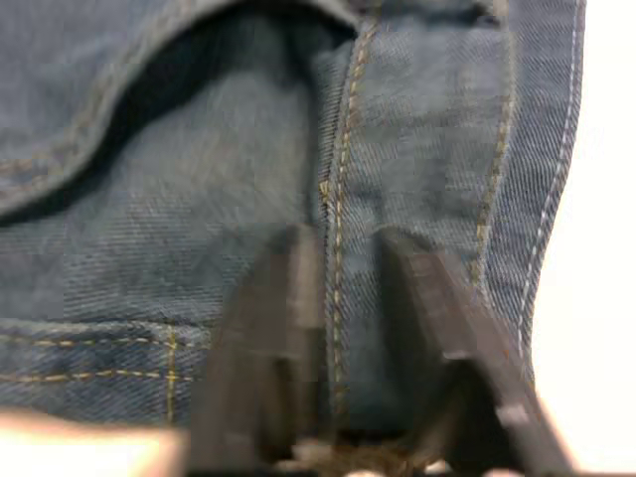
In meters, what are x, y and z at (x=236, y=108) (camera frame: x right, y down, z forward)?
(-0.024, -0.038, 0.114)

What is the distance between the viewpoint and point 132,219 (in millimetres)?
95

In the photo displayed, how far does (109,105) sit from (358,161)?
69 millimetres

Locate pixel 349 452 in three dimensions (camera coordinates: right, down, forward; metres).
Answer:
(0.006, 0.043, 0.077)

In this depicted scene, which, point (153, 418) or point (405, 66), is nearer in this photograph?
point (153, 418)

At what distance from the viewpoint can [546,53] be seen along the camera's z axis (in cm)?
12.0

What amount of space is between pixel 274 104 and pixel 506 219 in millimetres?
72

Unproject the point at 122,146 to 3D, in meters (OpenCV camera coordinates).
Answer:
(-0.053, -0.025, 0.105)

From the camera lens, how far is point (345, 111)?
10.8cm

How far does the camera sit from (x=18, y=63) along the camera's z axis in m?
0.11

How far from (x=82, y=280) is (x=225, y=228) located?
3.5 centimetres

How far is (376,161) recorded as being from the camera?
105 mm

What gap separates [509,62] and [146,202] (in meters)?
0.11

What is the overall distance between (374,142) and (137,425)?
0.09m

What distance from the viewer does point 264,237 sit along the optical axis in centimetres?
10.0

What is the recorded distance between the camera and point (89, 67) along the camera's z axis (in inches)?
4.31

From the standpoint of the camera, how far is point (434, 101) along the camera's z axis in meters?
0.11

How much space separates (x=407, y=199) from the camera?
10.2 cm

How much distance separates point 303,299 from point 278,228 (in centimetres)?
3.4
